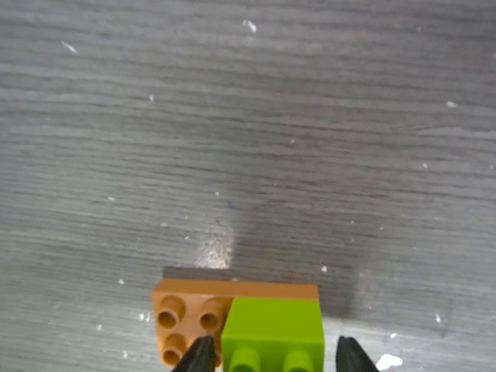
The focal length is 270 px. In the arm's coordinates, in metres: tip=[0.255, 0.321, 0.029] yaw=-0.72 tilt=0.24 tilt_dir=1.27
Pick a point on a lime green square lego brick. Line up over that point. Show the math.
Lime green square lego brick: pixel (274, 330)
Going straight down, the gripper lands at: (286, 349)
Gap right in the image: about -0.003 m
Gap up in the image: about 0.012 m
Image right, in the arm's axes = (cos(yaw), sin(yaw)) = (cos(-0.72), sin(-0.72)) = (0.752, -0.659)
Image up, in the arm's axes = (-sin(yaw), cos(yaw)) = (0.659, 0.752)
Move = gap right * image right + gap up * image up = -0.003 * (0.752, -0.659) + 0.012 * (0.659, 0.752) = (0.006, 0.011) m
Target = tip + move = (0.255, 0.321) + (0.006, 0.011) = (0.261, 0.332) m
Length of the move = sqrt(0.006^2 + 0.011^2) = 0.013 m
Lined up already (within 0.02 m)? 0.013 < 0.02, so yes
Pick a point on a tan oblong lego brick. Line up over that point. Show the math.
Tan oblong lego brick: pixel (191, 304)
Going straight down, the gripper lands at: (286, 349)
Gap right in the image: about -0.036 m
Gap up in the image: about 0.011 m
Image right, in the arm's axes = (cos(yaw), sin(yaw)) = (cos(-0.72), sin(-0.72)) = (0.752, -0.659)
Image up, in the arm's axes = (-sin(yaw), cos(yaw)) = (0.659, 0.752)
Move = gap right * image right + gap up * image up = -0.036 * (0.752, -0.659) + 0.011 * (0.659, 0.752) = (-0.020, 0.032) m
Target = tip + move = (0.255, 0.321) + (-0.020, 0.032) = (0.235, 0.353) m
Length of the move = sqrt((-0.020)^2 + 0.032^2) = 0.038 m
Lined up already (within 0.02 m)? 0.038 >= 0.02, so no
